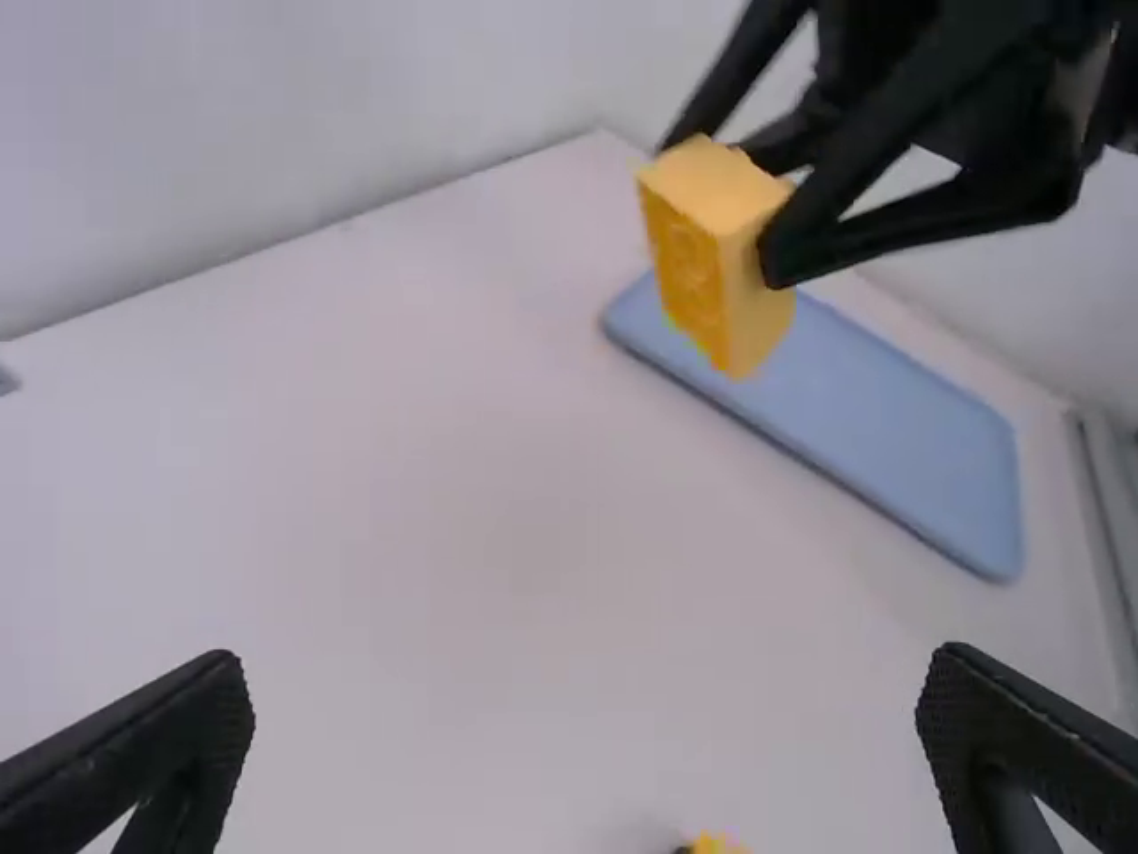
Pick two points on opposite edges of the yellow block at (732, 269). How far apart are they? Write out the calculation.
Physical span ≈ 5.2 cm
Edge pixels: (704, 136), (754, 367)
Apparent span = √((754 - 704)² + (367 - 136)²) = 236 px
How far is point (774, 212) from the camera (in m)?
0.136
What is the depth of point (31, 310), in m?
0.380
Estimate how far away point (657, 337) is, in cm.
57.2
